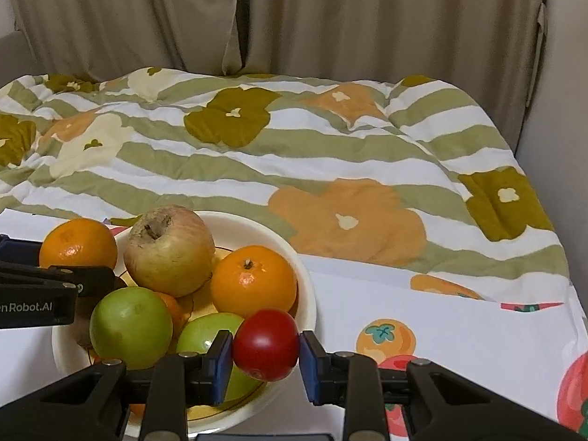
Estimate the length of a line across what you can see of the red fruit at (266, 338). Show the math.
True size ≈ 2.9 cm
Edge pixels: (261, 380), (271, 308)
Size in the image = √((271 - 261)² + (380 - 308)²) = 73 px
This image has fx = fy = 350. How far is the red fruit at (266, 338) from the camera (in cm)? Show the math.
Depth = focal length × true size / size in the image = 350 × 2.9 / 73 = 13.9 cm
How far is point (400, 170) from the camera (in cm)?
64.8
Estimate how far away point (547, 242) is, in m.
0.468
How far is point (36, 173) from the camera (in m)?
0.813
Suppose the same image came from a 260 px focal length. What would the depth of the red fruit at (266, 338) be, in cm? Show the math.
Depth = focal length × true size / size in the image = 260 × 2.9 / 73 = 10.3 cm
